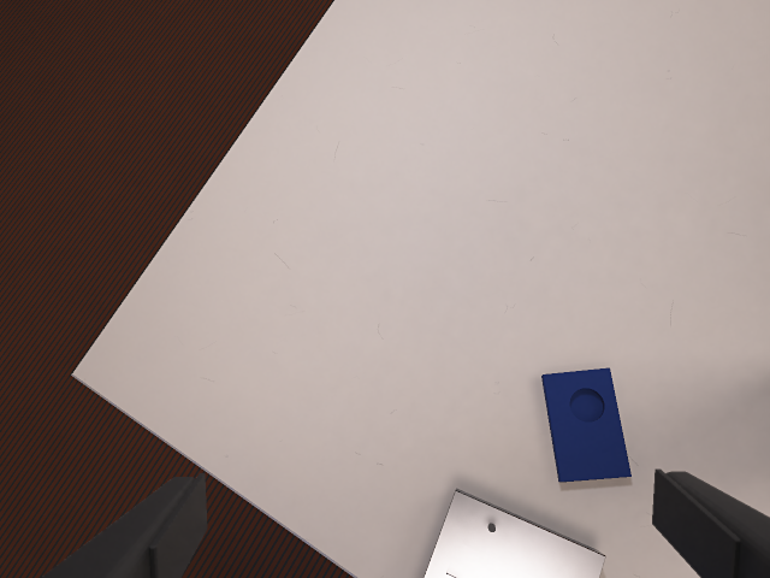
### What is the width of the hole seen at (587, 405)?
2 centimetres

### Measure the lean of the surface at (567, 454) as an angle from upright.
90 deg

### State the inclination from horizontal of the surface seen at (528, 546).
0 deg

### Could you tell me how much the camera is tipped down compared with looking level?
71 deg

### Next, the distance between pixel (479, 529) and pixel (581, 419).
10 centimetres

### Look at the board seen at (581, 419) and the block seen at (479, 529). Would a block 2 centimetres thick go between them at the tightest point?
Yes

